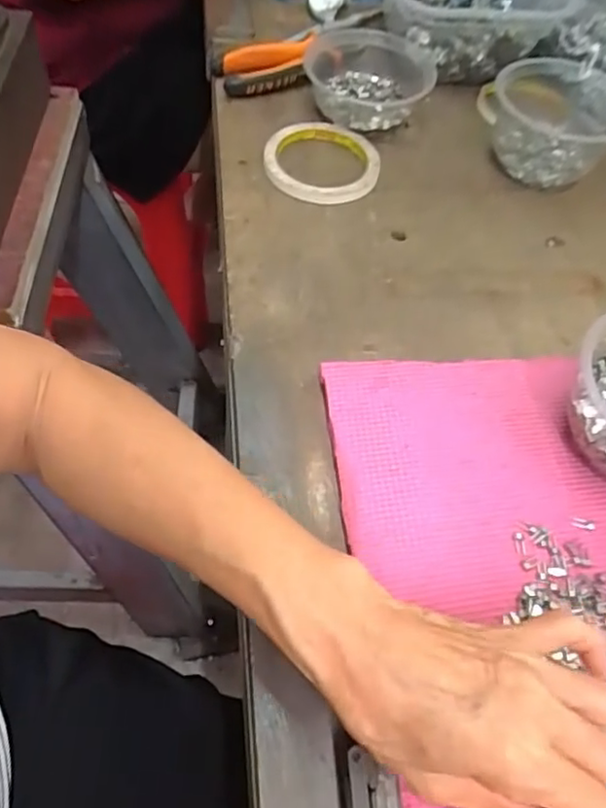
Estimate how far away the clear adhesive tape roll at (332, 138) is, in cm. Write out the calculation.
Opposite edges: (263, 163), (380, 163)
Physical size ~ 10.0 cm
Size in the image = 380 - 263 = 117 px
Focal length ~ 630 px
Depth = focal length * physical size / size in the image = 630 * 10.0 / 117 = 53.8 cm
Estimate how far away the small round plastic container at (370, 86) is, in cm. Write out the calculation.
Opposite edges: (304, 70), (437, 70)
Physical size ~ 12.3 cm
Size in the image = 437 - 304 = 133 px
Depth = focal length * physical size / size in the image = 630 * 12.3 / 133 = 58.3 cm
